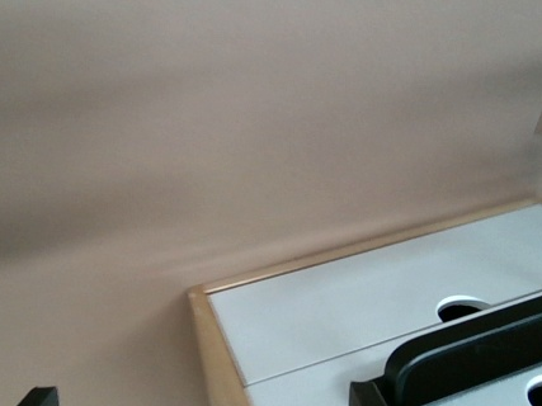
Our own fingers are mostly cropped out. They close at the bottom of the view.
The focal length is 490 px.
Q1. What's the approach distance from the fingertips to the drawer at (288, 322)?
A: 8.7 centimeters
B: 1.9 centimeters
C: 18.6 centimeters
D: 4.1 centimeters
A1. C

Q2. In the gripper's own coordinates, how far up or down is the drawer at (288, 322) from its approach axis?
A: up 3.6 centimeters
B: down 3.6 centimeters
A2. B

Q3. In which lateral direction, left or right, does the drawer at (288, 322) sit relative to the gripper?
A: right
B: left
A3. A

